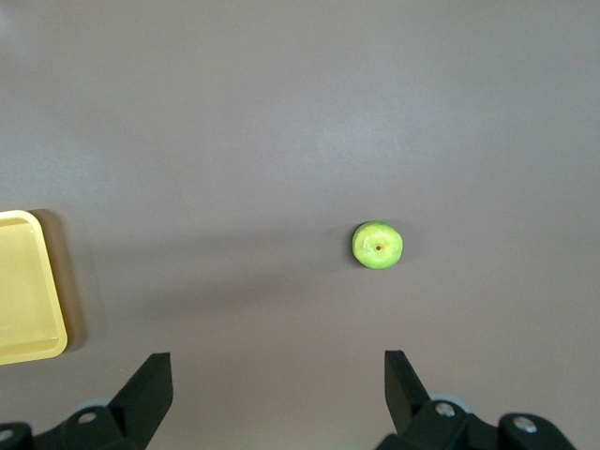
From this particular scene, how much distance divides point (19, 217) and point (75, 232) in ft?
0.28

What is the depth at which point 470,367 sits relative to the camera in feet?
2.19

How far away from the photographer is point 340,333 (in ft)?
2.17

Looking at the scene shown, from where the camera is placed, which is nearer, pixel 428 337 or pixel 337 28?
pixel 337 28

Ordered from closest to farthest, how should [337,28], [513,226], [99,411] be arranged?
[99,411] → [337,28] → [513,226]

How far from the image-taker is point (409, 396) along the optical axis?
115 mm

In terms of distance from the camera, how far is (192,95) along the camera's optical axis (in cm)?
60.0

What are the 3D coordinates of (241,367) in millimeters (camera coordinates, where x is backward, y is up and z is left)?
(-671, -263, 113)

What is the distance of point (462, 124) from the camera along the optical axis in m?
0.60

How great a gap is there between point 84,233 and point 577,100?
2.855 ft

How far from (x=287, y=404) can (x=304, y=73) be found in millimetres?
595

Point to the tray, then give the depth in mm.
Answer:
(28, 292), 639 mm

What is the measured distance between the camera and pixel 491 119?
60.4 cm

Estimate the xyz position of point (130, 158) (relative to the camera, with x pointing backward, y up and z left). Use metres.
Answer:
(-0.616, 0.115, 0.293)

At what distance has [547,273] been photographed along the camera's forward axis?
2.106ft

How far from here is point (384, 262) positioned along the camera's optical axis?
22.64 inches

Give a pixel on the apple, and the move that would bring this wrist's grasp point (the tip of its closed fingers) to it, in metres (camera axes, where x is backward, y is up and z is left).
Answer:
(377,244), offset (-0.412, 0.032, -0.130)

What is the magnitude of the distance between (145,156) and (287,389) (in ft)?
1.61

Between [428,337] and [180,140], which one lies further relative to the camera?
[428,337]
